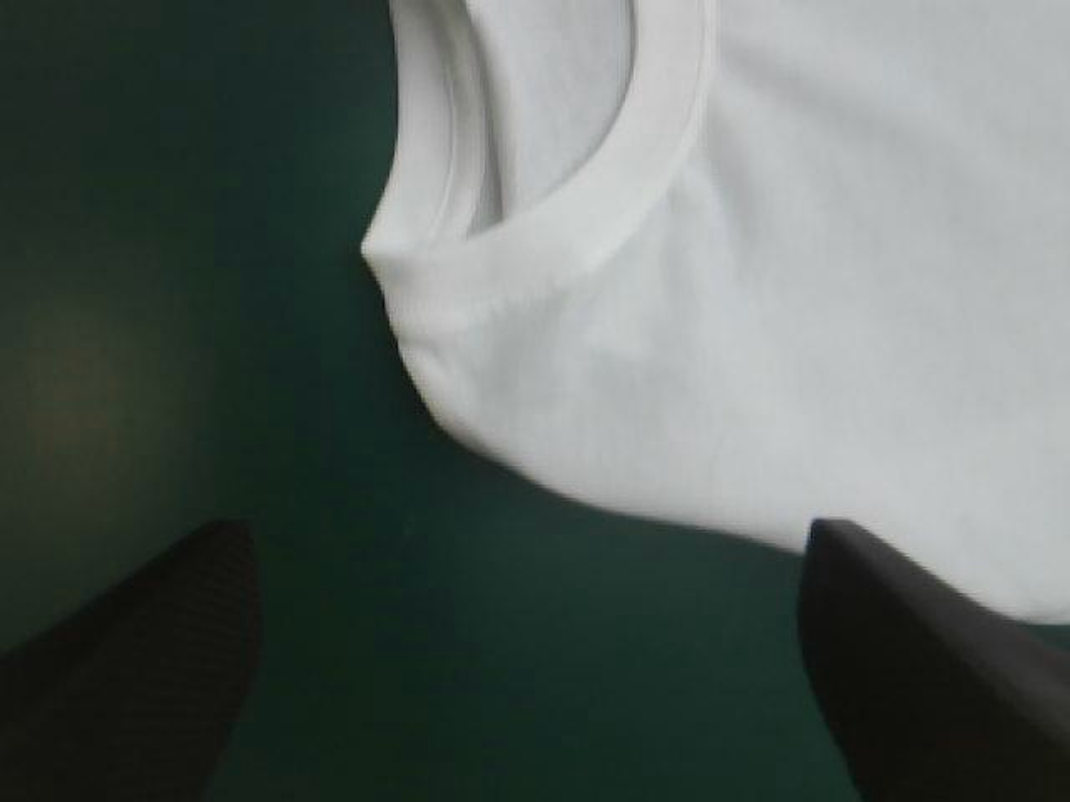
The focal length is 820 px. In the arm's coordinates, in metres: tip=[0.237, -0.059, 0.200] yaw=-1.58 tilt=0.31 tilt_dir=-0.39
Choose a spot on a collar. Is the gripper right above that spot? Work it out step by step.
Collar: pixel (619, 167)
Spot straight below the gripper: (484, 438)
Offset right in the picture ≈ 0.041 m
Offset up in the picture ≈ 0.077 m
Picture right, in the arm's axes = (cos(yaw), sin(yaw)) = (cos(-1.58), sin(-1.58)) = (-0.009, -1.000)
Picture up, in the arm's axes = (-sin(yaw), cos(yaw)) = (1.000, -0.009)
Move = offset right * picture right + offset up * picture up = 0.041 * (-0.009, -1.000) + 0.077 * (1.000, -0.009) = (0.077, -0.042) m
New position = tip + move = (0.237, -0.059) + (0.077, -0.042) = (0.314, -0.101) m
Length of the move = sqrt(0.077^2 + (-0.042)^2) = 0.088 m
Lined up (within 0.02 m)? 0.088 >= 0.02, so no
